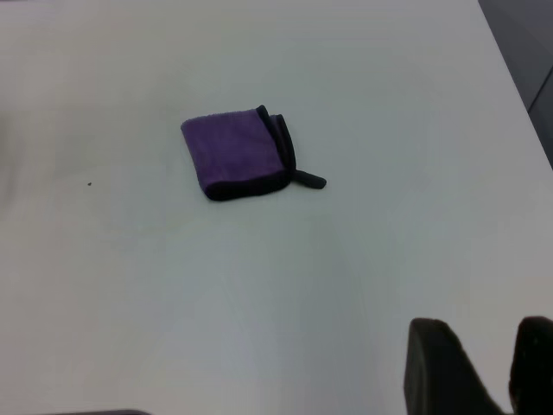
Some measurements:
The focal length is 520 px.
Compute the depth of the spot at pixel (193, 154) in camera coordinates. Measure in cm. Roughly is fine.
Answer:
60 centimeters.
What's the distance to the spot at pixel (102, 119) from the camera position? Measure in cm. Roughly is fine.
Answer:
63 centimeters.
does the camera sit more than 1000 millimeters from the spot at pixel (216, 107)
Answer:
Nope.
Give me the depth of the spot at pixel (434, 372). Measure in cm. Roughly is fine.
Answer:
10 centimeters.
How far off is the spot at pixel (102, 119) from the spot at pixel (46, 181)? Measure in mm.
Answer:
102 millimeters.
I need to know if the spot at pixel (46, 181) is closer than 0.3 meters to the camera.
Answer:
Nope.
